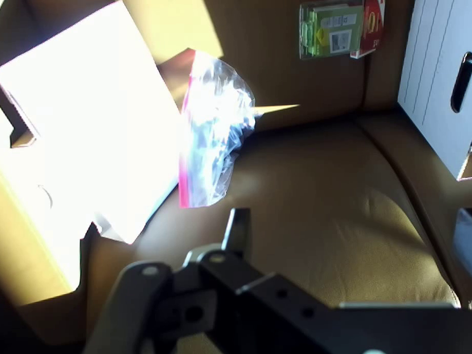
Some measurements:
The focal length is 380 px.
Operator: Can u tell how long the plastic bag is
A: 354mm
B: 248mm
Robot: B
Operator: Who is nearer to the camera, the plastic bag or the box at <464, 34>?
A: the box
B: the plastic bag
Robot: A
